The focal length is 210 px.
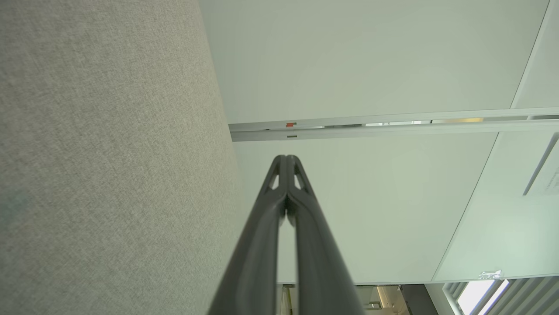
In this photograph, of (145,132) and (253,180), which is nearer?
(145,132)

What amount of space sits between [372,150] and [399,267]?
76.6cm

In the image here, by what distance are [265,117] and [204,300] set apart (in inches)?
22.39

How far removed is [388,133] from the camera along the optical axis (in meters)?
0.758

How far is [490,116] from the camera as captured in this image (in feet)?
2.311

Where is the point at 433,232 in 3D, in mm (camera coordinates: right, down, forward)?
(721, 385, 979)

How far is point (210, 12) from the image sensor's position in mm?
606

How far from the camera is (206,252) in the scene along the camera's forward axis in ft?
0.982

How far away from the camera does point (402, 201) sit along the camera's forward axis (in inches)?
35.50

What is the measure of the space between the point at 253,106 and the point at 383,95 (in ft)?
1.418

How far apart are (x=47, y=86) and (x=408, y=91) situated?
2.633 feet

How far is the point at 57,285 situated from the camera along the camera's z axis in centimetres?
12.3

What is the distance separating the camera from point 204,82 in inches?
13.13

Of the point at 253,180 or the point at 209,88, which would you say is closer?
the point at 209,88

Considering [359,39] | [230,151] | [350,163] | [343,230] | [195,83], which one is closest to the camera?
[195,83]

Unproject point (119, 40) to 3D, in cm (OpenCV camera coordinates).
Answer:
(-13.6, -9.4, 17.5)

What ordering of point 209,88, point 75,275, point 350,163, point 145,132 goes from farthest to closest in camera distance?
point 350,163
point 209,88
point 145,132
point 75,275

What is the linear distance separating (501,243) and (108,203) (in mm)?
1558

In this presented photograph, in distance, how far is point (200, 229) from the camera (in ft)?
0.943

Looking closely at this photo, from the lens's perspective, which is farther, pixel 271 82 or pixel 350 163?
pixel 350 163

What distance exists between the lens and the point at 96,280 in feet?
0.481

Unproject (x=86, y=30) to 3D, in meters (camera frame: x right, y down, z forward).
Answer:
(-0.140, -0.086, 0.146)

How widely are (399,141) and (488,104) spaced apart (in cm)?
29.7
